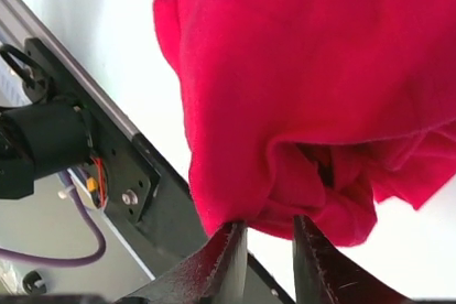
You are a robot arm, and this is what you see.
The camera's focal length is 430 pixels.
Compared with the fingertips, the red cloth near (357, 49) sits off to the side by 2.6cm right.
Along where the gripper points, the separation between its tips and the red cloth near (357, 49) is 2.5cm.
